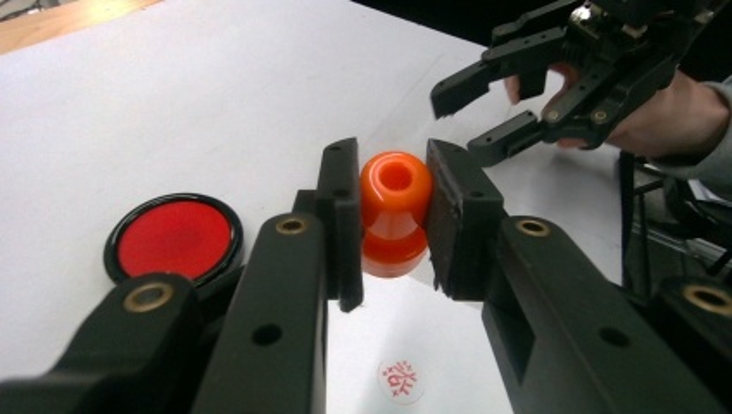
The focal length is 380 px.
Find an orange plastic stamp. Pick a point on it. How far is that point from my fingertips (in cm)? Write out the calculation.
Where the fingertips would meet: at (382, 190), depth ≈ 10.8 cm
Orange plastic stamp: at (394, 175), depth ≈ 10.2 cm
Ahead = object depth − fingertip depth = 10.2 − 10.8 = -0.6 cm
Right of the fingertips ≈ 0.3 cm
Down from the fingertips ≈ -0.4 cm
Distance = √(ahead² + right² + down²) = √((-0.6)² + 0.3² + (-0.4)²) = 0.8 cm
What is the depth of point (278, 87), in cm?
33.2
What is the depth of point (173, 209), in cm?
21.3
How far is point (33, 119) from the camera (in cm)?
26.0
